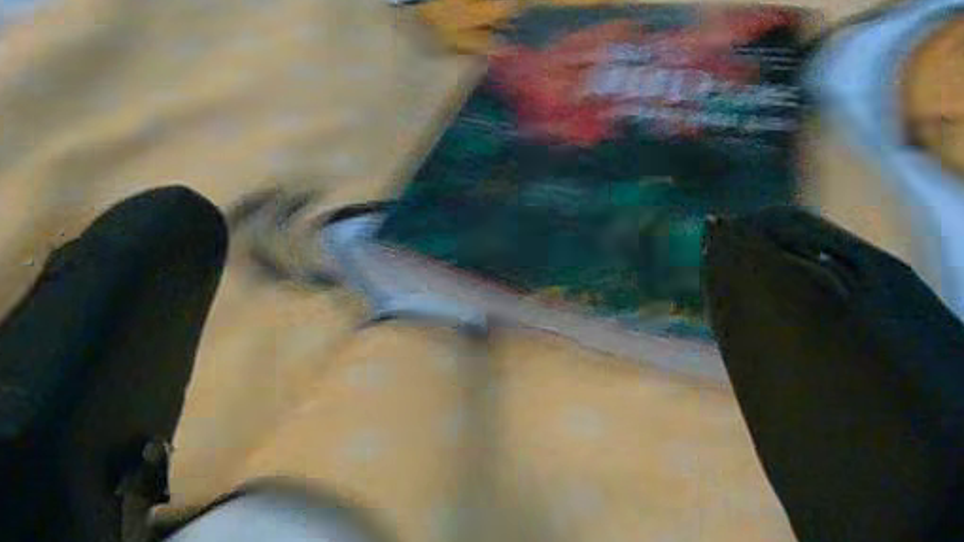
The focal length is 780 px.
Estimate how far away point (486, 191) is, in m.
0.282
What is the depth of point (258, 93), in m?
0.299
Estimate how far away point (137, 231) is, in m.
0.084
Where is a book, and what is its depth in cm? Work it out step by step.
Pixel: (617, 123)
Endpoints: (464, 107), (780, 203)
Span in the image = √((780 − 464)² + (203 − 107)²) = 330 px
Physical span ≈ 12.6 cm
Depth = focal length × physical span / span in the image = 780 × 12.6 / 330 = 29.8 cm
